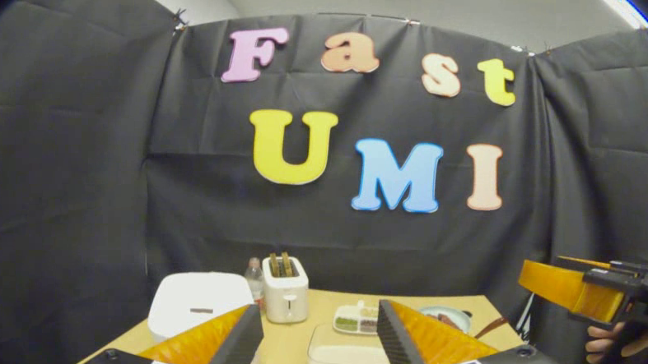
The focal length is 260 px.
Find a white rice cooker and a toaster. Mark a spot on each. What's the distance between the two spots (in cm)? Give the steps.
White rice cooker: at (196, 300), depth ~ 54.1 cm
Toaster: at (284, 292), depth ~ 73.4 cm
Difference across the image ~ 19.8 cm
Depth difference = 73.4 - 54.1 = 19.3 cm
Straight-line distance = sqrt(difference across the image**2 + depth difference**2) = sqrt(19.8**2 + 19.3**2) = 27.7 cm
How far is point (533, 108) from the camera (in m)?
0.830
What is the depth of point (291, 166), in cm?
106.2
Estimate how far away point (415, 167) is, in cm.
101.2
